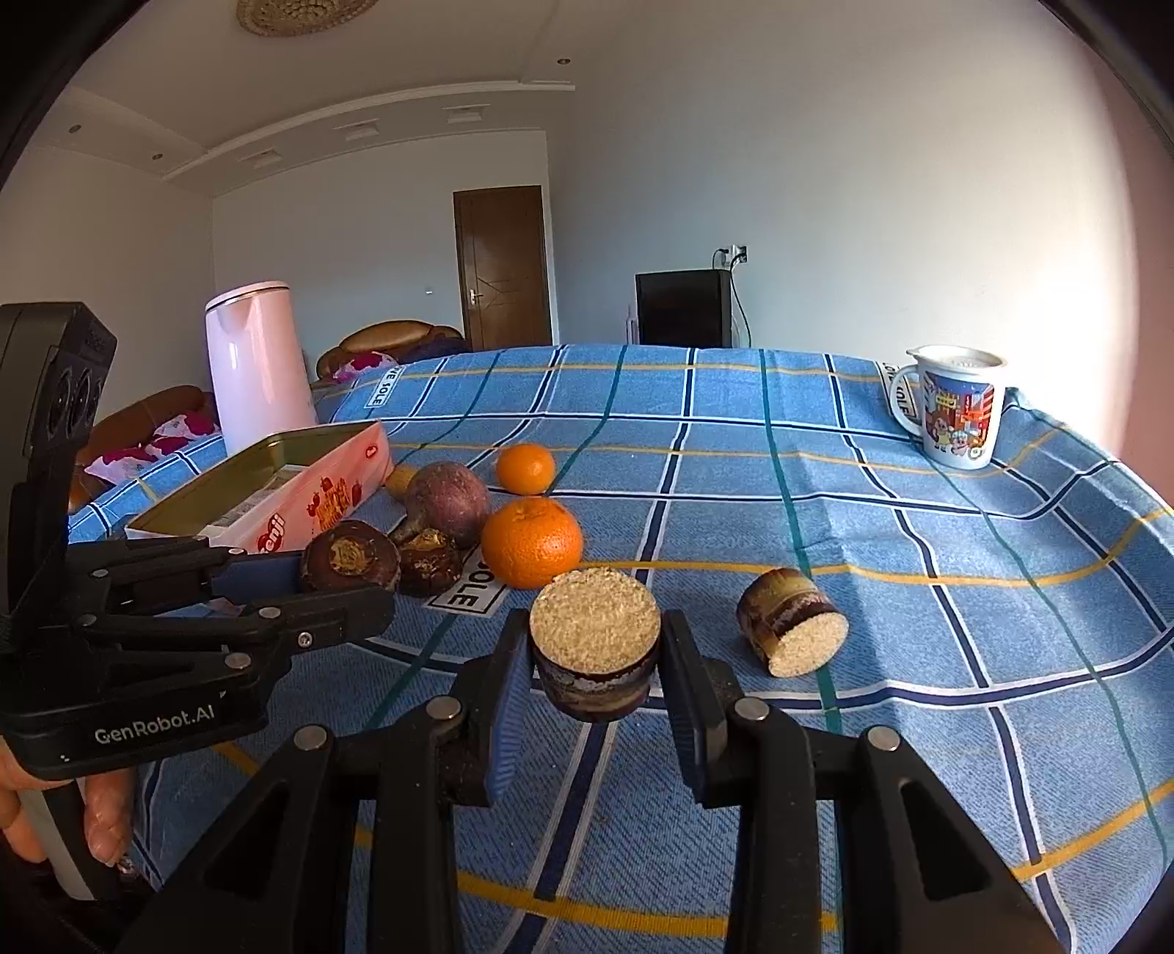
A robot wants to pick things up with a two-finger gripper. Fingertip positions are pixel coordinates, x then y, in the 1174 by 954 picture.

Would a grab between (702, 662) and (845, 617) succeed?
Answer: Yes

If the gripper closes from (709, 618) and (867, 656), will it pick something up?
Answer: Yes

